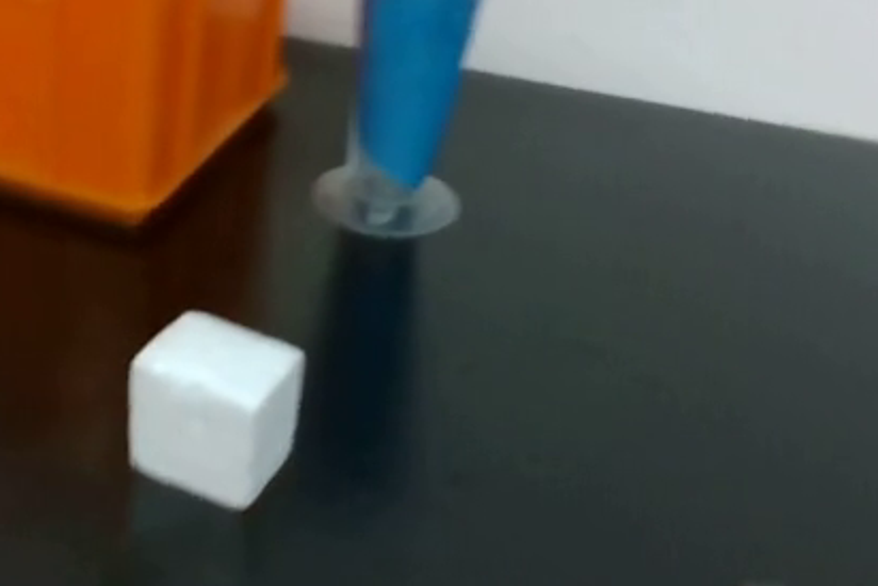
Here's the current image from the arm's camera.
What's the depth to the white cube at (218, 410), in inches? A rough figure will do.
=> It's roughly 12 inches from the lens.
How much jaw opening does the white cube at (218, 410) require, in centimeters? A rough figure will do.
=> I'd say 5 centimeters.
